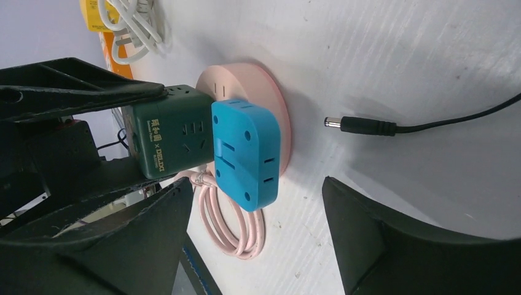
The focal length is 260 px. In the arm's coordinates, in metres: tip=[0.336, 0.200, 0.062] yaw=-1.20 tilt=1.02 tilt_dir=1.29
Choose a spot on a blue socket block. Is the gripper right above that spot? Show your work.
Blue socket block: pixel (246, 130)
Going straight down, the gripper lands at: (262, 177)
Gap right in the image: about -0.010 m
Gap up in the image: about 0.026 m
Image right, in the arm's axes = (cos(yaw), sin(yaw)) = (cos(-1.20), sin(-1.20)) = (0.362, -0.932)
Image up, in the arm's axes = (-sin(yaw), cos(yaw)) = (0.932, 0.362)
Move = gap right * image right + gap up * image up = -0.010 * (0.362, -0.932) + 0.026 * (0.932, 0.362) = (0.021, 0.019) m
Target = tip + move = (0.336, 0.200) + (0.021, 0.019) = (0.357, 0.219) m
Distance to move = sqrt(0.021^2 + 0.019^2) = 0.028 m
Lined up (within 0.02 m)? 0.028 >= 0.02, so no
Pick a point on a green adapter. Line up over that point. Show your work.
Green adapter: pixel (167, 122)
Going straight down, the gripper lands at: (262, 177)
Gap right in the image: about -0.072 m
Gap up in the image: about 0.023 m
Image right, in the arm's axes = (cos(yaw), sin(yaw)) = (cos(-1.20), sin(-1.20)) = (0.362, -0.932)
Image up, in the arm's axes = (-sin(yaw), cos(yaw)) = (0.932, 0.362)
Move = gap right * image right + gap up * image up = -0.072 * (0.362, -0.932) + 0.023 * (0.932, 0.362) = (-0.005, 0.075) m
Target = tip + move = (0.336, 0.200) + (-0.005, 0.075) = (0.331, 0.275) m
Distance to move = sqrt((-0.005)^2 + 0.075^2) = 0.075 m
Lined up before the move (within 0.02 m)? 0.075 >= 0.02, so no
